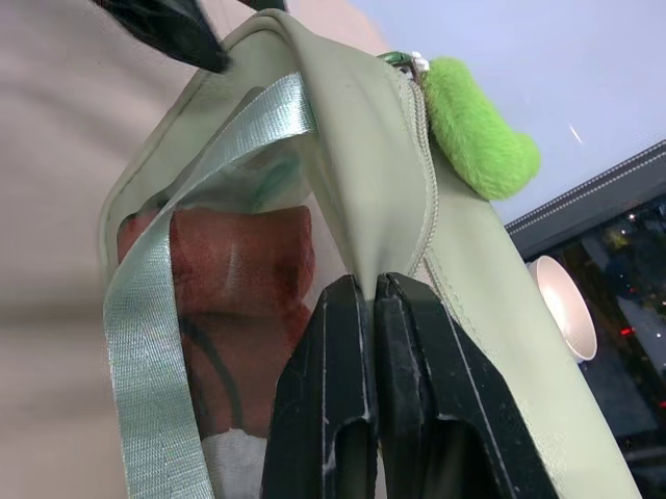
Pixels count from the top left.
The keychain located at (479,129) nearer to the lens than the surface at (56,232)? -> Yes.
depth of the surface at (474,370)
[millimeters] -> 64mm.
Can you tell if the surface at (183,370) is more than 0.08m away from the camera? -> Yes.
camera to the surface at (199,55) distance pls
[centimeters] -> 16.0cm.
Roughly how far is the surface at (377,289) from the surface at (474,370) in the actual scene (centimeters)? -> 2.8cm.
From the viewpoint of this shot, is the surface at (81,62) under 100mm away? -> No.
